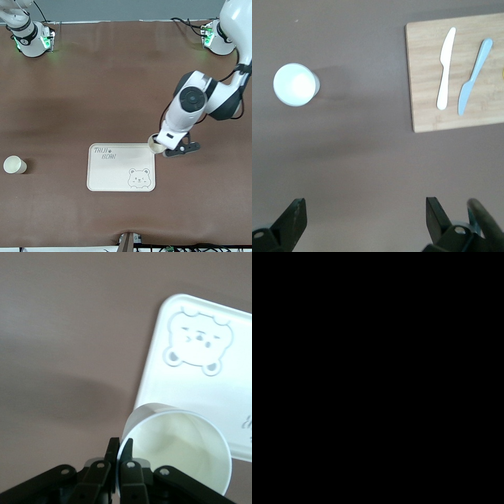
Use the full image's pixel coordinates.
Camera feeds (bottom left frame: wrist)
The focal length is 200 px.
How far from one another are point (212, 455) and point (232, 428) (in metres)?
0.19

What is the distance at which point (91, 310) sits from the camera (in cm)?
29.7

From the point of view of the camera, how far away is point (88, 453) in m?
0.32

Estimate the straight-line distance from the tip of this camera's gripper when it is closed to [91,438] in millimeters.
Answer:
162

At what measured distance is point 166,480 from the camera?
0.10 metres

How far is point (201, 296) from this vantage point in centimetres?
29.9

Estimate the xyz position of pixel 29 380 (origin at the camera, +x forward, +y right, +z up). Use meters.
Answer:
(0.304, -0.143, -0.003)

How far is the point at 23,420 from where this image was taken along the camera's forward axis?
309 mm

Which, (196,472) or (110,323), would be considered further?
(110,323)

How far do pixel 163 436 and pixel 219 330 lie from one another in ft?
0.63

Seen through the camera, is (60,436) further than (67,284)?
Yes

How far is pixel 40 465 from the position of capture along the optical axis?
317 mm

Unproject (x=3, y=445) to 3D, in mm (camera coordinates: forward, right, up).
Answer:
(312, -186, -102)

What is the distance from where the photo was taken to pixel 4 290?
0.29 m

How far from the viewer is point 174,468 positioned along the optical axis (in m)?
0.11

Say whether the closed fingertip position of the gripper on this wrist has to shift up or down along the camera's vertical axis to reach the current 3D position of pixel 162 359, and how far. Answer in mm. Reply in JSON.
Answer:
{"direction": "up", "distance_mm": 91}

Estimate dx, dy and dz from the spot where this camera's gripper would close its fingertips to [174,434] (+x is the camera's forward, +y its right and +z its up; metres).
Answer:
(0.040, 0.054, 0.007)

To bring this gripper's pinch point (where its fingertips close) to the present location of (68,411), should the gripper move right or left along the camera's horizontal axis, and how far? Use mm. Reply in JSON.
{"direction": "left", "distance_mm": 82}

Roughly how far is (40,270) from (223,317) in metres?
0.27

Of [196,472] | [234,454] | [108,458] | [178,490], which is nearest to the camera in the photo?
[178,490]

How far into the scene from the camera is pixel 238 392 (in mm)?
313

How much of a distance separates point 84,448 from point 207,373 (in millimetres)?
222

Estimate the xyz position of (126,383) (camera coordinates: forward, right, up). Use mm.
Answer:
(309, 1, -9)

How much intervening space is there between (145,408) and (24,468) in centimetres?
23.9

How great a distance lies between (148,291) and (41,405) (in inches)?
9.13

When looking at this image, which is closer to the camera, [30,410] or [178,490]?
[178,490]

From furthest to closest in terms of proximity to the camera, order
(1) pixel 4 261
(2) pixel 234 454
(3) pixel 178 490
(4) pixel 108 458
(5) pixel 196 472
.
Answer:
(2) pixel 234 454 > (1) pixel 4 261 > (5) pixel 196 472 > (4) pixel 108 458 > (3) pixel 178 490
